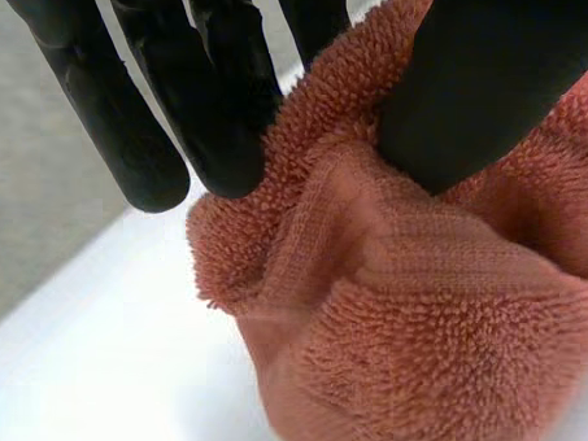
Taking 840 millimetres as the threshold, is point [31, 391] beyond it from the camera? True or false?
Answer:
False
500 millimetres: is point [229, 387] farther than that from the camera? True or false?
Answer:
False
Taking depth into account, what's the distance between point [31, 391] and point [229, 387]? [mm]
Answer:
216 millimetres
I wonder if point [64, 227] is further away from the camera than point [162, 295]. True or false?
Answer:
True
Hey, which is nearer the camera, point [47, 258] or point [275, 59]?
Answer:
Point [47, 258]
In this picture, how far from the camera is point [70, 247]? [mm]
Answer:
628 millimetres
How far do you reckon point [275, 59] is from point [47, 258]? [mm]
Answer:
421 millimetres
